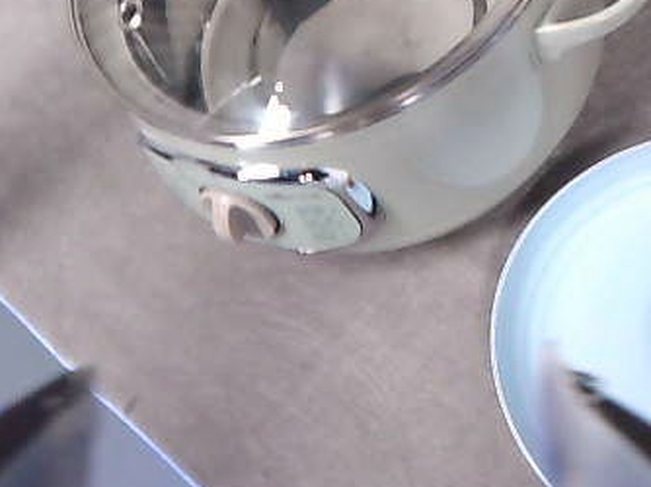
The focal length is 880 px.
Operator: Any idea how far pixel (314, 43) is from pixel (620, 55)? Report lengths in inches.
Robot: Taking depth into account, pixel (314, 43) and pixel (620, 55) are 6.7 inches apart.
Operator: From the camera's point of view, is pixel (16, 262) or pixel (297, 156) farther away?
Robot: Of pixel (297, 156) and pixel (16, 262), the more remote from the camera is pixel (16, 262).
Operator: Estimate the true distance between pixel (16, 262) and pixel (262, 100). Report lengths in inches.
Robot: The distance separating pixel (16, 262) and pixel (262, 100) is roughly 7.4 inches.
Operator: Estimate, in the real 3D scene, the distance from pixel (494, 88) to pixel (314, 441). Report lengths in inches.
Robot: In the real scene, pixel (494, 88) and pixel (314, 441) are separated by 7.8 inches, point to point.
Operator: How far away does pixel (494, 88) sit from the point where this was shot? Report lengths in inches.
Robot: Seen from the camera, pixel (494, 88) lies at a depth of 14.1 inches.
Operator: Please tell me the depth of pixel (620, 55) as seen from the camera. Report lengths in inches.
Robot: Pixel (620, 55) lies at roughly 18.4 inches from the camera.
